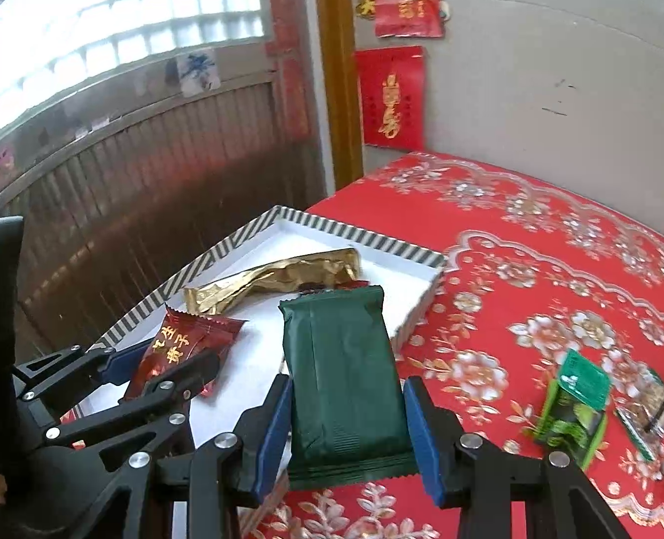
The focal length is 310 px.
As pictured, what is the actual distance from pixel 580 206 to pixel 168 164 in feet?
2.409

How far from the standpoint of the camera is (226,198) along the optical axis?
56.6 centimetres

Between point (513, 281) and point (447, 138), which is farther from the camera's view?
point (447, 138)

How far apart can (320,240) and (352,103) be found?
0.498m

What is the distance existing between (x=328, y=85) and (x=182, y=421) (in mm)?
710

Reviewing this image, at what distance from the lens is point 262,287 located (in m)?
0.285

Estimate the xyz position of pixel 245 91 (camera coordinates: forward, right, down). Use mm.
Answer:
(503, -168, -348)

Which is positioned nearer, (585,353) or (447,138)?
(585,353)

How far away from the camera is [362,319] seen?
5.23 inches

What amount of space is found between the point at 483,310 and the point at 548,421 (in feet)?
0.417

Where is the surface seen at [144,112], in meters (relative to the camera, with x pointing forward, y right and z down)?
(0.366, -0.294, -0.255)

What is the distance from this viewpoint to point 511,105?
47.3 cm

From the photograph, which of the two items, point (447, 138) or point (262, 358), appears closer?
point (262, 358)

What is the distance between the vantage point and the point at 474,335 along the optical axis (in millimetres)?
237

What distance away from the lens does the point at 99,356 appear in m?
0.132

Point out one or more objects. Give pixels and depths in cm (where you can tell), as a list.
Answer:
- striped packet (649, 414)
- green box (575, 409): 13.7 cm
- dark green packet (344, 380): 11.3 cm
- red floral tablecloth (575, 275): 28.1 cm

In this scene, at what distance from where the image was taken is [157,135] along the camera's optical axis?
0.409 metres

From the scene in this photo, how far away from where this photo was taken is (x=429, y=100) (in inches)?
22.85
